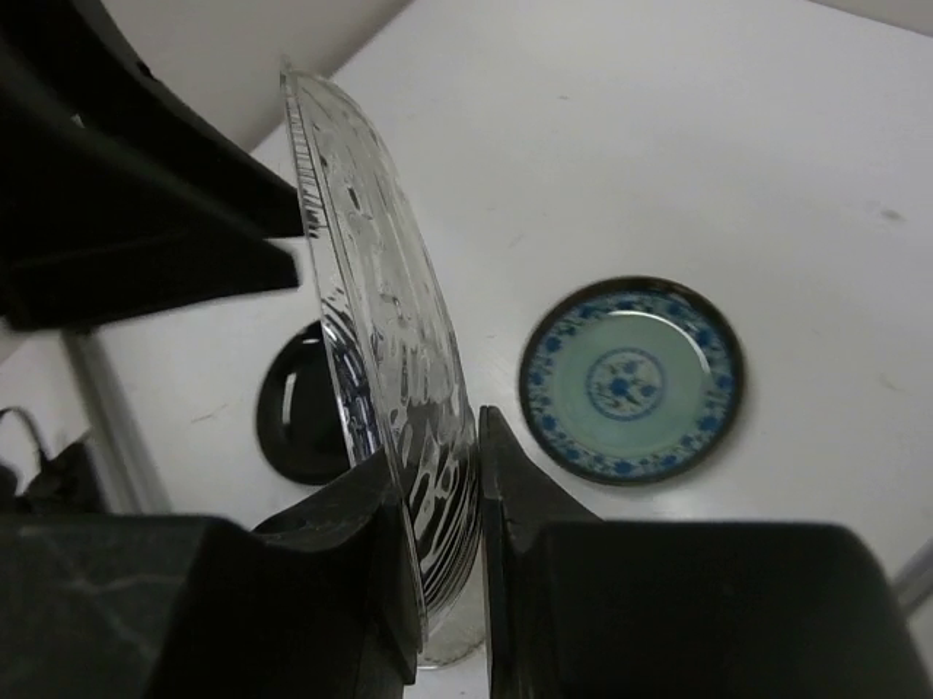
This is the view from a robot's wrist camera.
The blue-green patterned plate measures 148 mm across.
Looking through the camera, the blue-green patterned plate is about 396 mm away.
